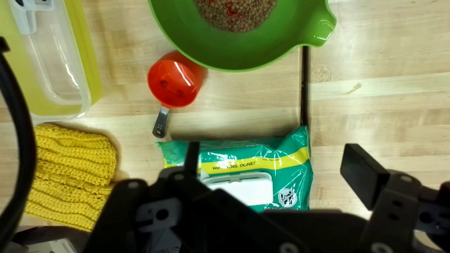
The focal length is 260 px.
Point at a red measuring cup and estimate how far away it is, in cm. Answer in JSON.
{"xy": [174, 82], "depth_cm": 38.2}
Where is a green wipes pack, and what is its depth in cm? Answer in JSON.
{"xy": [239, 158], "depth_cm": 38.0}
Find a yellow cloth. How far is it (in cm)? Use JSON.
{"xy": [73, 168], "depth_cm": 44.6}
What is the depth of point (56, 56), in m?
0.387
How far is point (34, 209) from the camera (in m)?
0.487
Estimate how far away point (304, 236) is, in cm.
8.4
